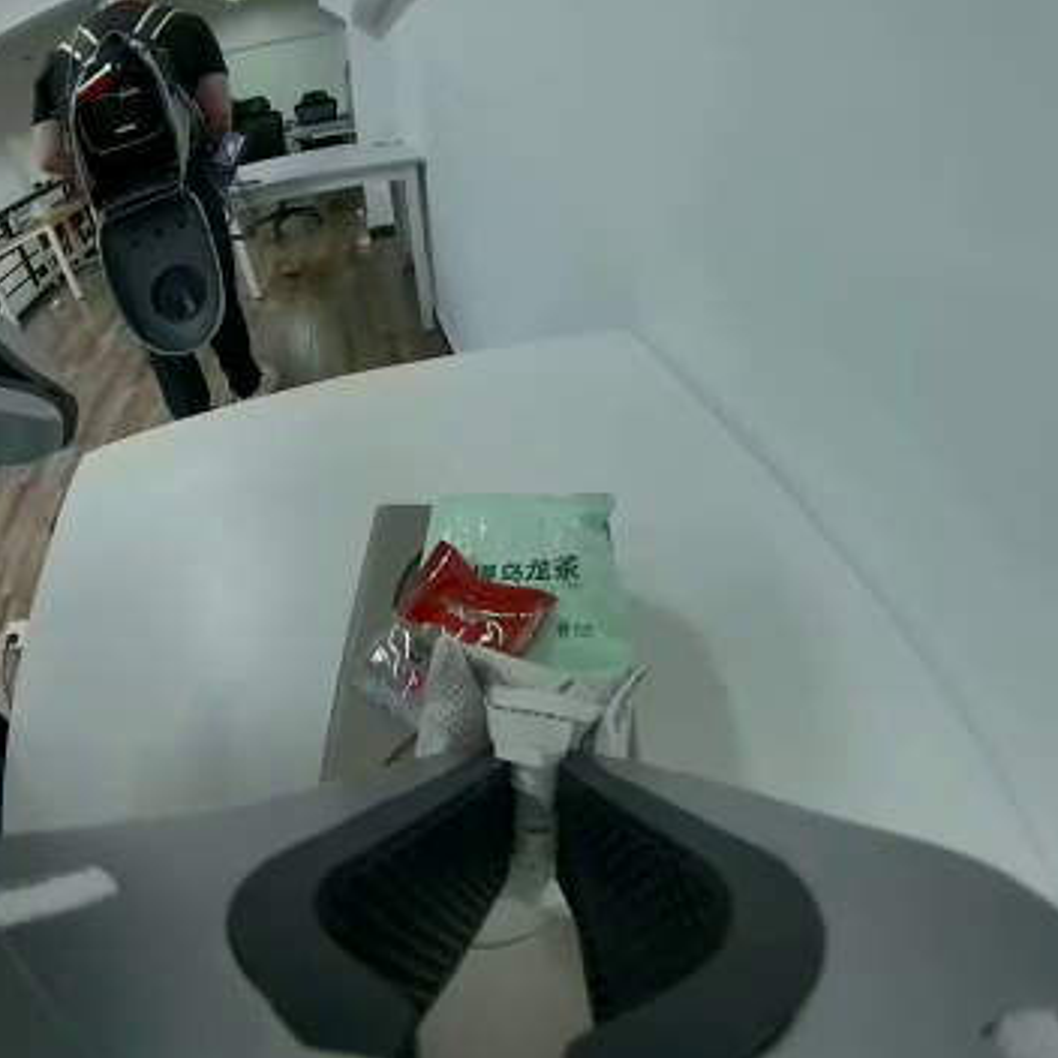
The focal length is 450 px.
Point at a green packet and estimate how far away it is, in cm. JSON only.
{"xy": [536, 569], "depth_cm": 19.4}
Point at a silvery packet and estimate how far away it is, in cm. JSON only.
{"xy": [395, 665], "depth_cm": 17.3}
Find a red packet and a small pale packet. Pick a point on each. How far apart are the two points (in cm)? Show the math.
Red packet: pixel (473, 608), depth ≈ 17.6 cm
Small pale packet: pixel (524, 728), depth ≈ 10.6 cm
Difference in the image plane ≈ 3.1 cm
Depth difference = 17.6 - 10.6 = 7.0 cm
Straight-line distance = √(difference in the image plane² + depth difference²) = √(3.1² + 7.0²) = 7.7 cm
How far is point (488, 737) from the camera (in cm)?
10.7
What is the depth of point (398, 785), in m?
0.086
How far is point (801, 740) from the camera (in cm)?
22.2
